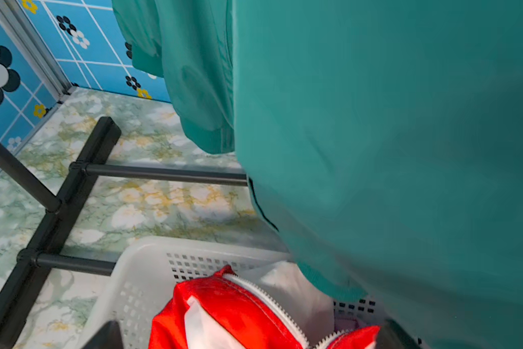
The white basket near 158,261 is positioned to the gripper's left.
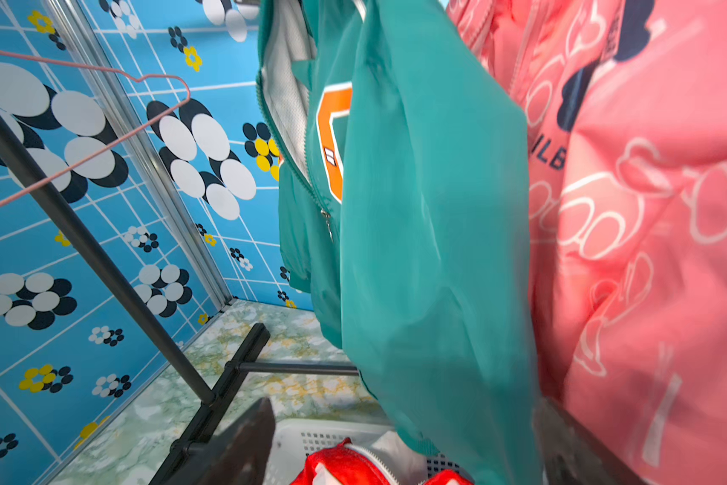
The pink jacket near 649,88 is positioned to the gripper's right.
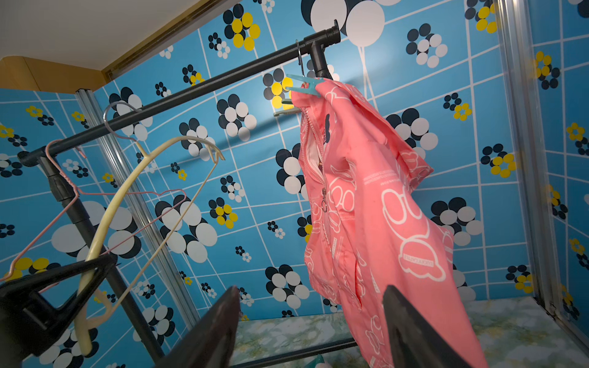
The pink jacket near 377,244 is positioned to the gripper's right.
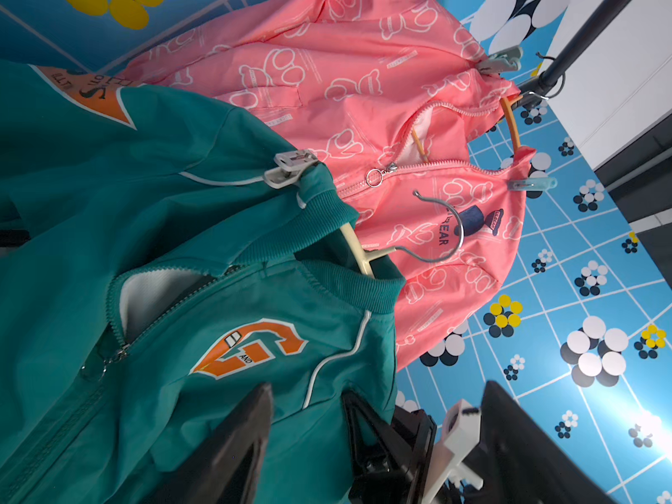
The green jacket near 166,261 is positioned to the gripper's left.
